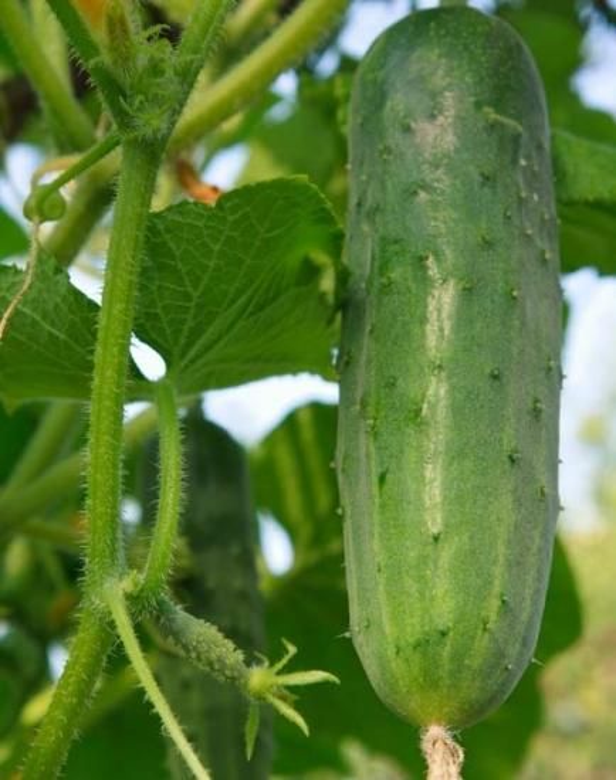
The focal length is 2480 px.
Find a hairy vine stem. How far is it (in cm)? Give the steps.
Pixel: (117, 359)
Opposite edges: (95, 589), (138, 142)
Apparent size = sqrt((138 - 95)^2 + (589 - 142)^2) = 449 px
Actual size: about 8.5 cm
Depth = focal length * actual size / apparent size = 2480 * 8.5 / 449 = 46.9 cm
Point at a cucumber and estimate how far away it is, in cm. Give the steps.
Pixel: (450, 365)
Opposite edges: (444, 722), (450, 13)
Apparent size = sqrt((450 - 444)^2 + (722 - 13)^2) = 709 px
Actual size: about 14.3 cm
Depth = focal length * actual size / apparent size = 2480 * 14.3 / 709 = 50.0 cm
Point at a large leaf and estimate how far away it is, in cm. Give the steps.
Pixel: (240, 285)
Opposite edges: (169, 373), (322, 200)
Apparent size = sqrt((322 - 169)^2 + (373 - 200)^2) = 231 px
Actual size: about 5.0 cm
Depth = focal length * actual size / apparent size = 2480 * 5.0 / 231 = 53.7 cm
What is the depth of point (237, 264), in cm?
52.8
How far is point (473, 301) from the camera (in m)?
0.50
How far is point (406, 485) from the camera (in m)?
0.48
